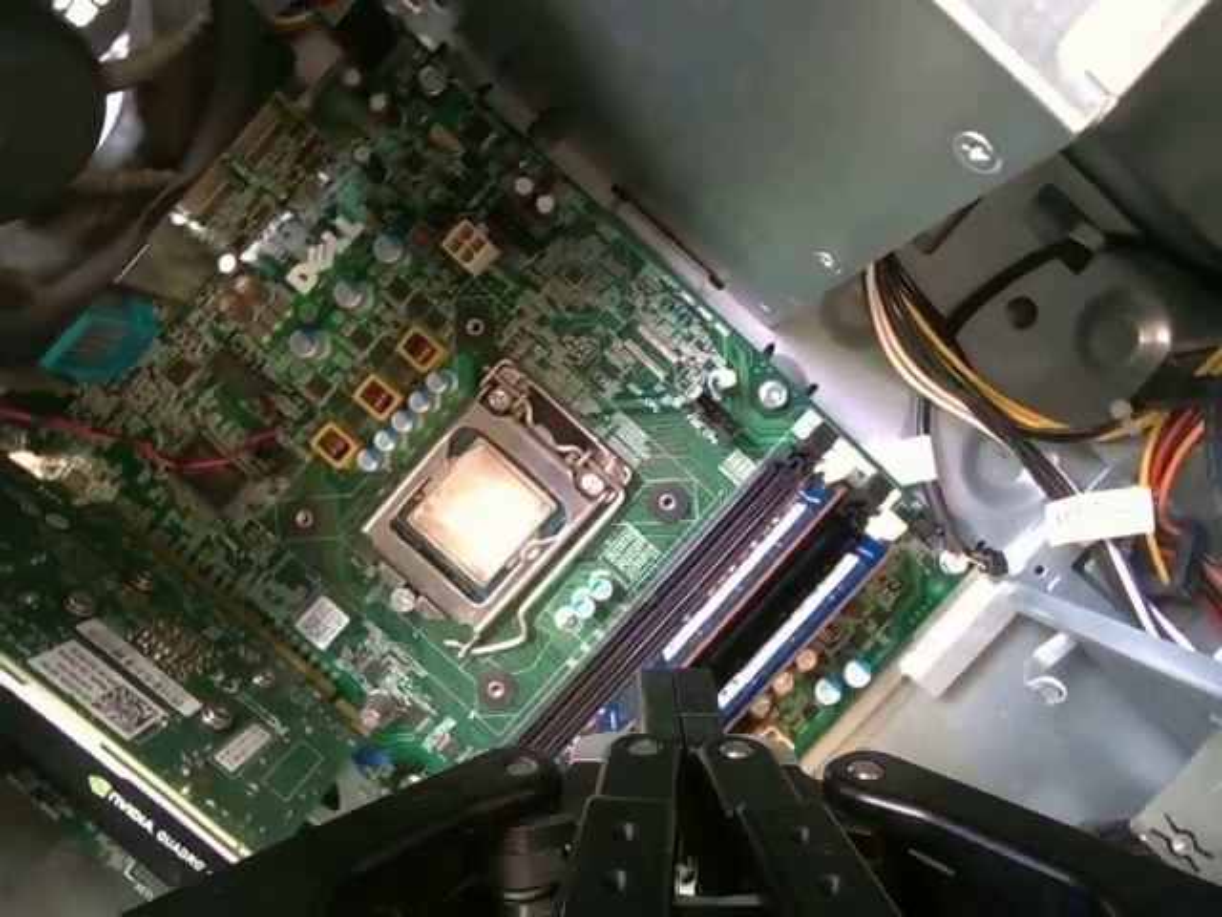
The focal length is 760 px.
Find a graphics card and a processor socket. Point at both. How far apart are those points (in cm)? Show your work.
Graphics card: pixel (113, 707), depth ≈ 15.6 cm
Processor socket: pixel (476, 512), depth ≈ 21.4 cm
Difference in the image plane ≈ 7.6 cm
Depth difference = 21.4 − 15.6 = 5.8 cm
Straight-line distance = √(difference in the image plane² + depth difference²) = √(7.6² + 5.8²) = 9.6 cm
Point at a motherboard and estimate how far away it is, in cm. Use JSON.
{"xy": [573, 325], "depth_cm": 21.7}
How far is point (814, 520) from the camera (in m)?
0.20
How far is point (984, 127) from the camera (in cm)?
8.5
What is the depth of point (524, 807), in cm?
10.3
